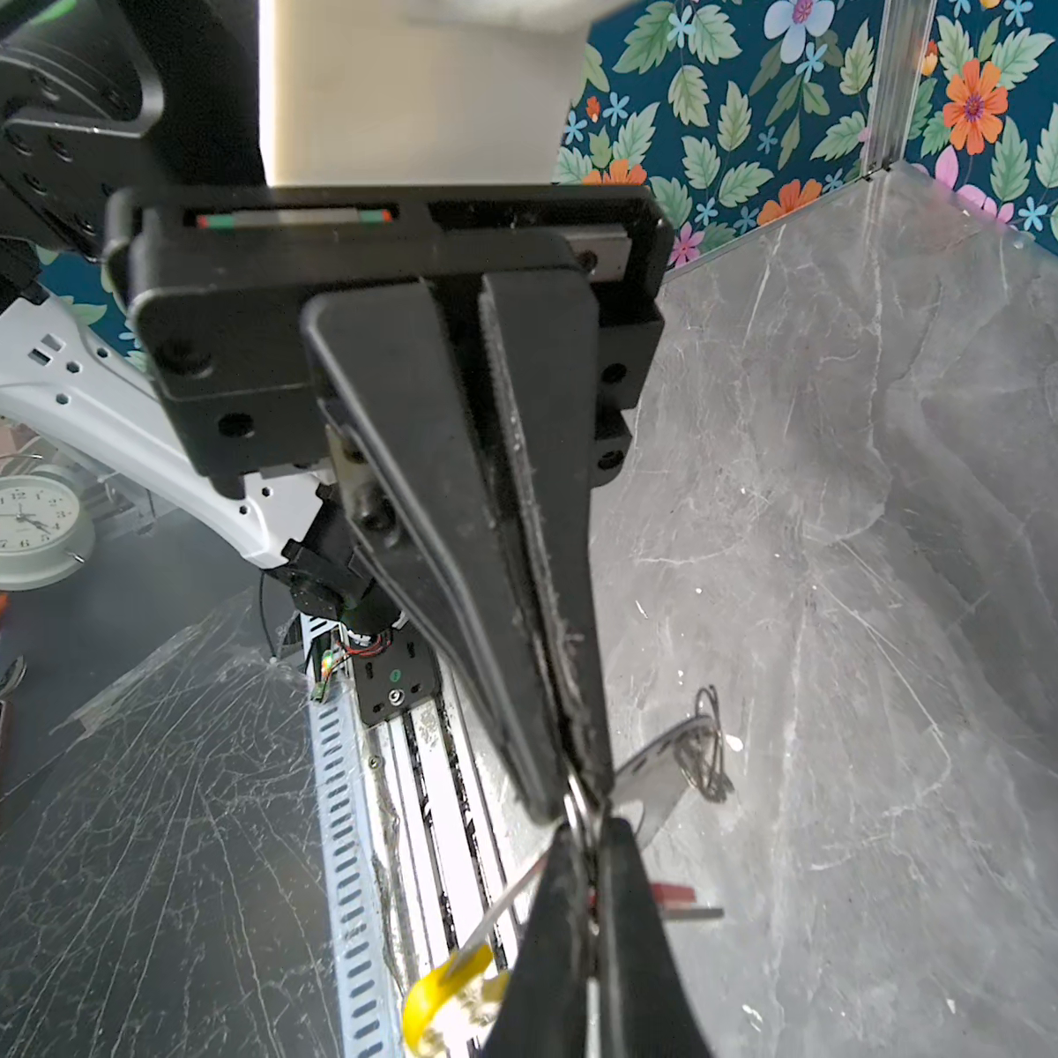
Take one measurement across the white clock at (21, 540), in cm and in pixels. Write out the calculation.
True size ≈ 11.9 cm
Edge pixels: (10, 475), (30, 587)
Size in pixels = √((30 - 10)² + (587 - 475)²) = 114 px
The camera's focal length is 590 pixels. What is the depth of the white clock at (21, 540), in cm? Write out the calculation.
Depth = focal length × true size / size in pixels = 590 × 11.9 / 114 = 61.6 cm
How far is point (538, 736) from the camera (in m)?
0.088
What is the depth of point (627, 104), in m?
0.654
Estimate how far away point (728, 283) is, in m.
0.709
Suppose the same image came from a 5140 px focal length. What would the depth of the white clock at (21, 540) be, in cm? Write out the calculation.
Depth = focal length × true size / size in pixels = 5140 × 11.9 / 114 = 536.5 cm
